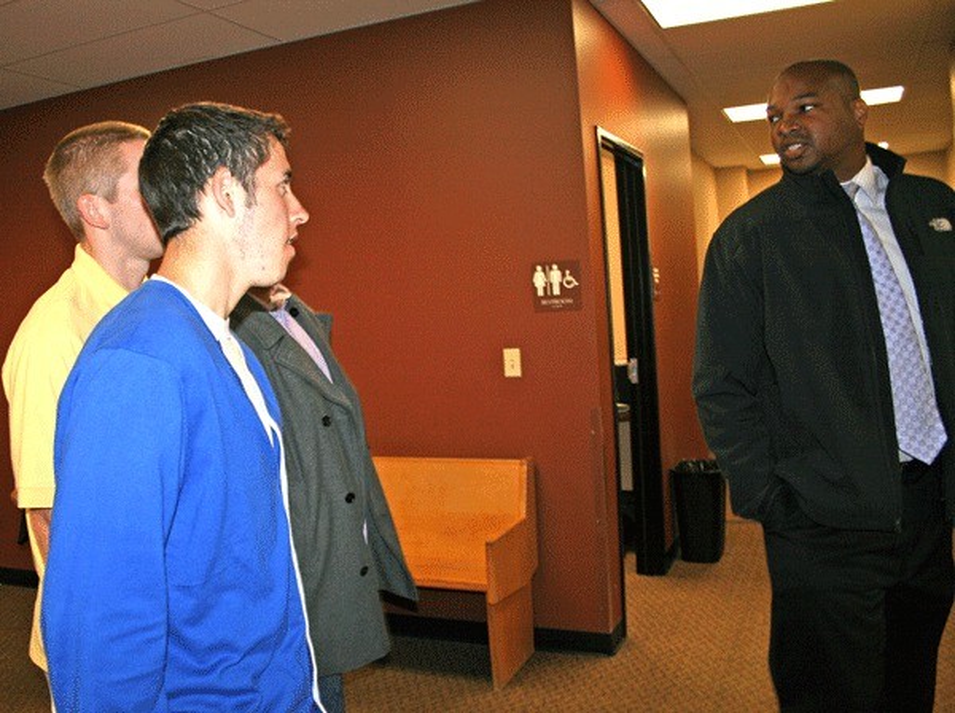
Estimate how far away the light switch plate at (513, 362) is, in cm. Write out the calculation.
Edges: (511, 347), (513, 378)
Physical span ≈ 13.7 cm
Apparent span = sqrt((513 - 511)^2 + (378 - 347)^2) = 31 px
Focal length ≈ 870 px
Distance from the camera = focal length * physical span / apparent span = 870 * 13.7 / 31 = 384.5 cm
